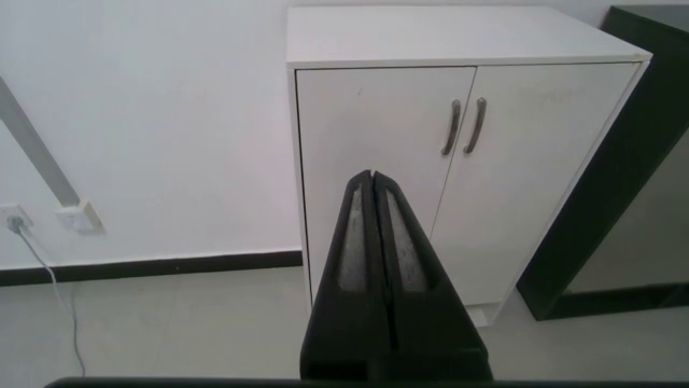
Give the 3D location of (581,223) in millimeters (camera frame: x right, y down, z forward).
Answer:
(560, 56, 820)

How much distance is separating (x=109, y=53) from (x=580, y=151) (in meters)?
0.875

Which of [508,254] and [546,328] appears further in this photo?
[546,328]

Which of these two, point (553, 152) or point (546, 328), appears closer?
point (553, 152)

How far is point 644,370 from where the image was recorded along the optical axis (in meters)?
0.957

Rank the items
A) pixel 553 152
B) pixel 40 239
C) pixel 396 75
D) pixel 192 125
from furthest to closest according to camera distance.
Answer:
pixel 40 239, pixel 192 125, pixel 553 152, pixel 396 75

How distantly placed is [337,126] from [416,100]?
0.379ft

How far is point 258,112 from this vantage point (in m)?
0.777

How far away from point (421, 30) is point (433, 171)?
0.721 ft

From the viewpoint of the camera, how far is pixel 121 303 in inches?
40.84

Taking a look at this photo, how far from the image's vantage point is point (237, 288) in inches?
42.56

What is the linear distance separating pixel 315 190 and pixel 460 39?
1.026 feet

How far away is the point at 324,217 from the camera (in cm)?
62.1

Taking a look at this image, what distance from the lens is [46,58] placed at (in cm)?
66.1

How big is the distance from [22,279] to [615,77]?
1522 mm

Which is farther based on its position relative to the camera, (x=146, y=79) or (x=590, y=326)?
(x=590, y=326)

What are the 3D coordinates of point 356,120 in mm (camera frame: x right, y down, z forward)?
(20, -112, 499)

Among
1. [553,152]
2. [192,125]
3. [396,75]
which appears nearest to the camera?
[396,75]

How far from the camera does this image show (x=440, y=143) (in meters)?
0.551

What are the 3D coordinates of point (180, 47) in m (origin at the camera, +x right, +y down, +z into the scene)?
(-0.311, -0.291, 0.674)

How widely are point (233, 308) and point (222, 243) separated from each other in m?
0.195

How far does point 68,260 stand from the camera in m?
1.024

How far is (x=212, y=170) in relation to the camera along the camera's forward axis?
2.847ft
